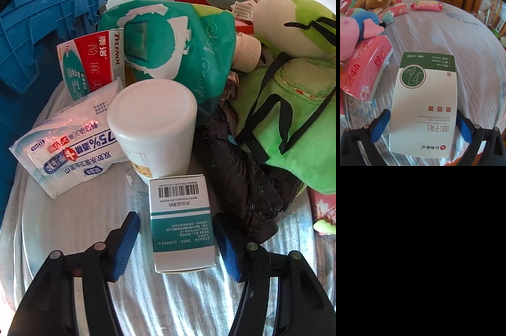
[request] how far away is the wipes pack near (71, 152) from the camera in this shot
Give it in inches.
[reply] 4.4 in.
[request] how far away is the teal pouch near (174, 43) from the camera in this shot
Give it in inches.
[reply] 2.9 in.
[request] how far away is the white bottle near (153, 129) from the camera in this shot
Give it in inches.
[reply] 2.5 in.
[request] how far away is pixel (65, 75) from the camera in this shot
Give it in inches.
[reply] 4.3 in.
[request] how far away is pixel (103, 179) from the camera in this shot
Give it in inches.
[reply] 5.2 in.
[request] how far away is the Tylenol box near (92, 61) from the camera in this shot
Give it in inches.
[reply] 3.6 in.
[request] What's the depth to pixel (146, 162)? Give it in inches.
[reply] 3.2 in.
